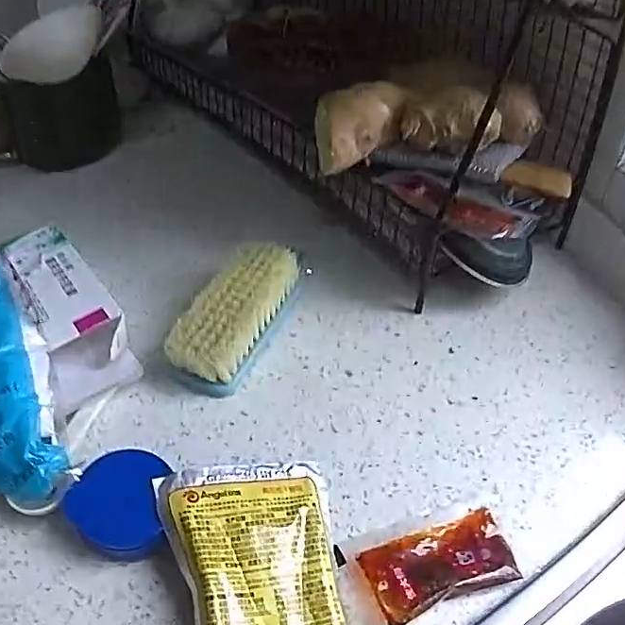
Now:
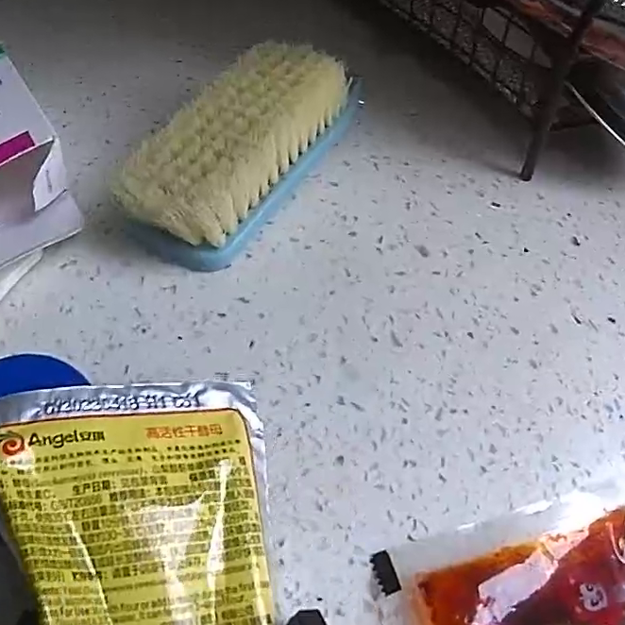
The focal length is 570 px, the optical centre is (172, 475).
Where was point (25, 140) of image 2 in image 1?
[102, 314]
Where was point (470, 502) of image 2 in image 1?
[383, 514]
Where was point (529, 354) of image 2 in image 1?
[416, 427]
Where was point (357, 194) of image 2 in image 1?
[306, 341]
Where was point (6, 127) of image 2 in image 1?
[85, 303]
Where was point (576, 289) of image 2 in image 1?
[450, 382]
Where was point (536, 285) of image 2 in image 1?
[422, 384]
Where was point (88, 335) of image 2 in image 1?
[153, 438]
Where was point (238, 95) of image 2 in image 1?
[232, 284]
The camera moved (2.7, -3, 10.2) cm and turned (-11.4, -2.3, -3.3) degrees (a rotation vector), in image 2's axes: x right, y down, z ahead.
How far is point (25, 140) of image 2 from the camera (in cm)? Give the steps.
In image 1: (102, 314)
Lens distortion: too large to triangulate
Estimated depth ≈ 14.9 cm
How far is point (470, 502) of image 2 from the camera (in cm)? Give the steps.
In image 1: (383, 514)
Lens distortion: too large to triangulate
Estimated depth ≈ 12.4 cm
